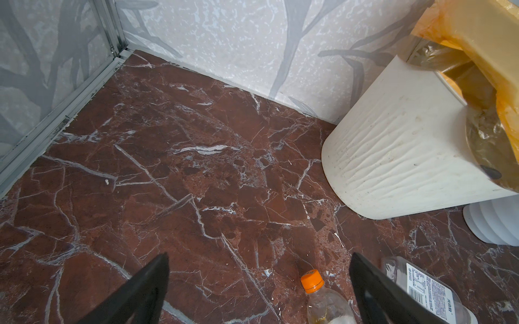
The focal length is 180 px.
Which way must the white barcode label at pixel 428,292 move to reach the orange cap at pixel 312,281, left or right?
A) left
B) right
Answer:
A) left
Is the orange cap at pixel 312,281 wider than what fits between fingers that open to 1 cm?
A) No
B) Yes
Answer:
B) Yes
Which way, left or right, should the white barcode label at pixel 428,292 be dragged across the image to reach the orange-capped bottle at pixel 328,308?
A) right
B) left
Answer:
B) left
